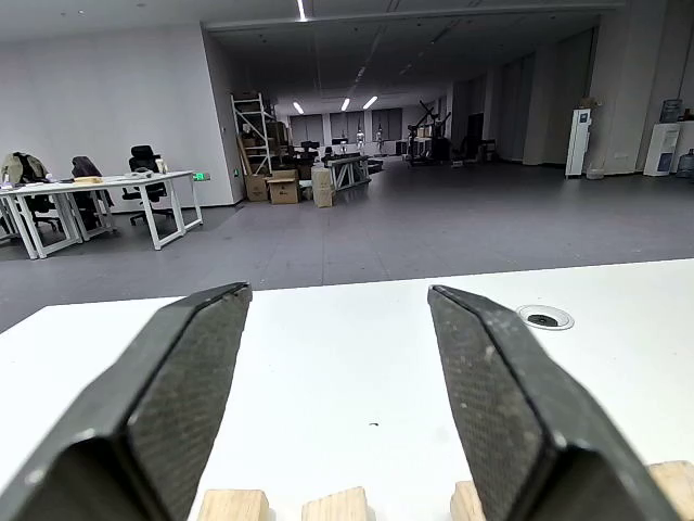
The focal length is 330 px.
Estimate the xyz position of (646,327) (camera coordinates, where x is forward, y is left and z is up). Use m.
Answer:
(0.352, -0.322, -0.052)

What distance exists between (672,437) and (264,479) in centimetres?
28.6

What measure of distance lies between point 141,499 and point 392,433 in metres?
0.223

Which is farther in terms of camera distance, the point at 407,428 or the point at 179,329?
the point at 407,428

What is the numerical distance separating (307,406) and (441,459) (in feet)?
0.371

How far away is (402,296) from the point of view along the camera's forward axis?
454 millimetres

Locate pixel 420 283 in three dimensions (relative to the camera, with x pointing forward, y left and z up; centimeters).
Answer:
(48.7, -10.9, -0.8)

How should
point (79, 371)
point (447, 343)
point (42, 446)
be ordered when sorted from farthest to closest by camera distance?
point (79, 371)
point (447, 343)
point (42, 446)

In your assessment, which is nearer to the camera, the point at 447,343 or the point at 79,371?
the point at 447,343

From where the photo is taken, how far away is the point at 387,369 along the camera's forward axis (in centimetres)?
31.6

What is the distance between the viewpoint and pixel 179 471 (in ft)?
0.196

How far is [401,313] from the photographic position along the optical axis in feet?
1.355

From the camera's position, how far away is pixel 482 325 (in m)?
0.069

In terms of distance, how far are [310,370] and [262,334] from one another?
3.68 inches

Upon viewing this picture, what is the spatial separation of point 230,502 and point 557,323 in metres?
0.362

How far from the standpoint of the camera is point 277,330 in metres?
0.394

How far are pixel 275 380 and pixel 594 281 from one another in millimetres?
449

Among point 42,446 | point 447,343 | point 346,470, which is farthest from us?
point 346,470

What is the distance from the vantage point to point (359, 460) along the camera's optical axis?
22.9 centimetres

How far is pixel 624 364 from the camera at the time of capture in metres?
0.301

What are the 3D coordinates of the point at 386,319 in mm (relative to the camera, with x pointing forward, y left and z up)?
(401, -48, -51)

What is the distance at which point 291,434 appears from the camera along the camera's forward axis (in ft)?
0.830

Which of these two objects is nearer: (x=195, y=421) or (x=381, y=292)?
(x=195, y=421)
